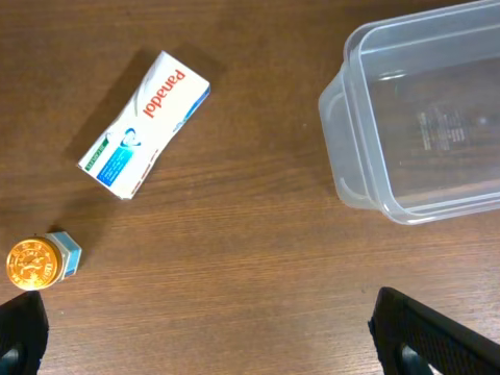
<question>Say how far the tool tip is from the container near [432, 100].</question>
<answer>32.4 centimetres from the fingertips.</answer>
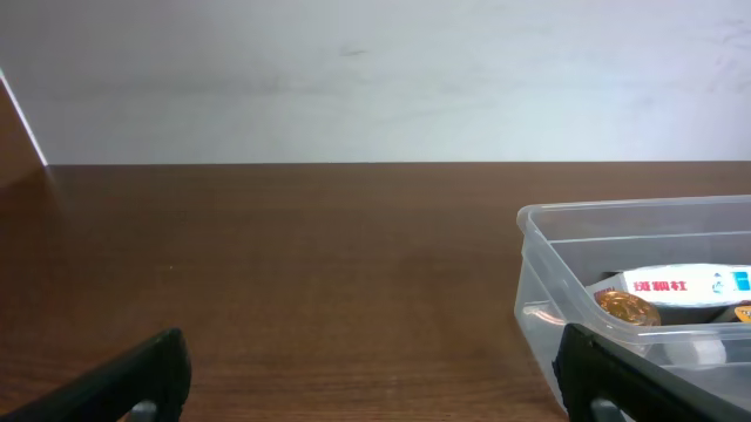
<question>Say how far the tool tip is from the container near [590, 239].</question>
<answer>27.5 centimetres from the fingertips.</answer>
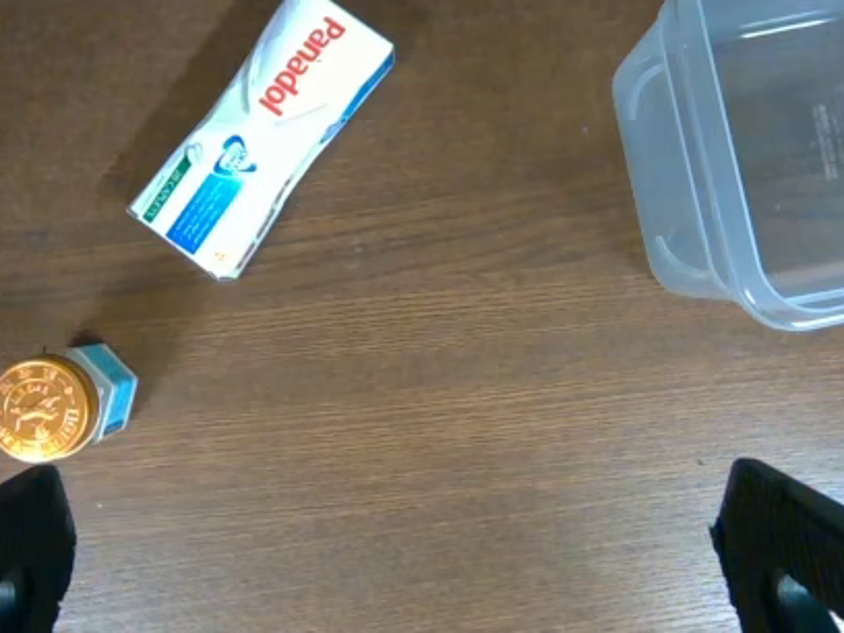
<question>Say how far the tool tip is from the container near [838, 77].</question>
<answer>32.2 centimetres from the fingertips.</answer>
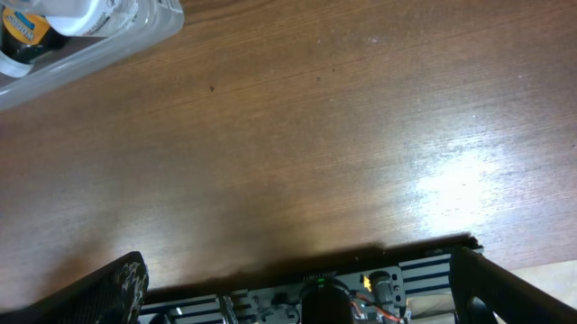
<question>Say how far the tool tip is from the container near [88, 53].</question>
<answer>33.8 centimetres from the fingertips.</answer>
